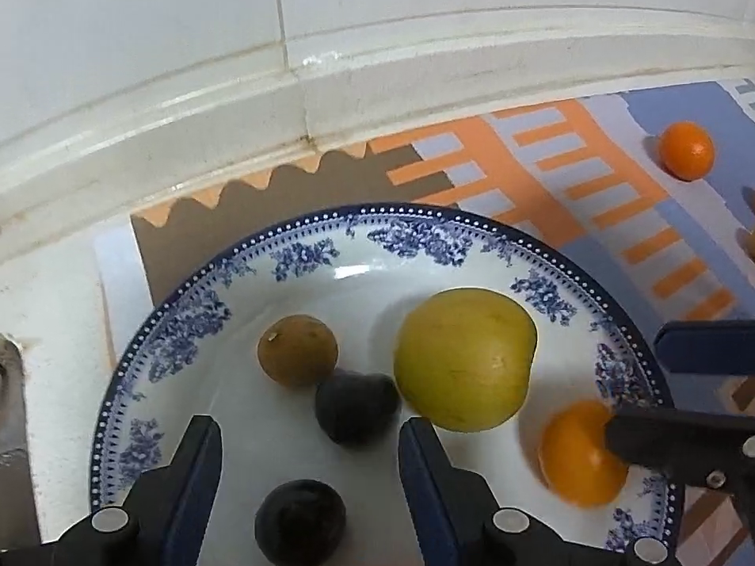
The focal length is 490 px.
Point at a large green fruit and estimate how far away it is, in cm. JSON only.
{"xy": [467, 348], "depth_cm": 13.8}
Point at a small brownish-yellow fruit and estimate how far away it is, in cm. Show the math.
Pixel: (295, 348)
Edge pixels: (262, 369), (333, 334)
Apparent span = √((333 − 262)² + (369 − 334)²) = 79 px
Real span ≈ 2.8 cm
Distance = focal length × real span ÷ apparent span = 490 × 2.8 ÷ 79 = 17.4 cm
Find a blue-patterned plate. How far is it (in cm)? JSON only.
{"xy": [356, 269], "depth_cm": 20.7}
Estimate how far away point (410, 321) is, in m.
0.155
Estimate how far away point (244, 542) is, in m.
0.147
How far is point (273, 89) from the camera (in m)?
0.243
